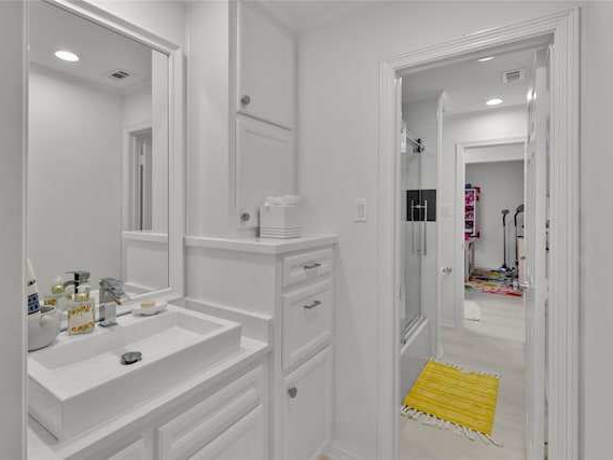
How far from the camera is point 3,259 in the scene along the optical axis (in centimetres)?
27

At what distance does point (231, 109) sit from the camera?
1.58 metres

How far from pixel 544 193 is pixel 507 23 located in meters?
0.73

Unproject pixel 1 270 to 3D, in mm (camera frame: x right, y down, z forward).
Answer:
(-247, 33, 266)

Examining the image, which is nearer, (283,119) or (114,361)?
(114,361)

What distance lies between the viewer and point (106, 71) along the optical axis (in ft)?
4.69

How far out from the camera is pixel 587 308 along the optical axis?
48.3 inches

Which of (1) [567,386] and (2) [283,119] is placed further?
(2) [283,119]

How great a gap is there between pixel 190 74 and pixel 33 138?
0.78 metres

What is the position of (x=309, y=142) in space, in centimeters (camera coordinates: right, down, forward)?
(2, -50, 193)

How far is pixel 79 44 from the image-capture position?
4.36ft

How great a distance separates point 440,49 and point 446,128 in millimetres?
2609

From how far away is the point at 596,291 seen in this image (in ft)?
3.55

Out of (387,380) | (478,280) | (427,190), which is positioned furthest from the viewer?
(478,280)

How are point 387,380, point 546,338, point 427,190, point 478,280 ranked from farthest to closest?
point 478,280 > point 427,190 > point 387,380 > point 546,338

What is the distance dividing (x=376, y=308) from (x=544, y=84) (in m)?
1.25

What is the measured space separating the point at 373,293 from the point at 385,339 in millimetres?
237

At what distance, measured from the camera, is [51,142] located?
1280mm

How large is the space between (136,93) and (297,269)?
1.11 m

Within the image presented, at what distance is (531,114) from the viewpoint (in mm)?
1814

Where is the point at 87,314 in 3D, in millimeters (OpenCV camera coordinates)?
(-826, 317, 1249)

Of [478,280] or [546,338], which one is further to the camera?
[478,280]

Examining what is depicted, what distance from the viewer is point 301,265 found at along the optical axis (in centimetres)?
158
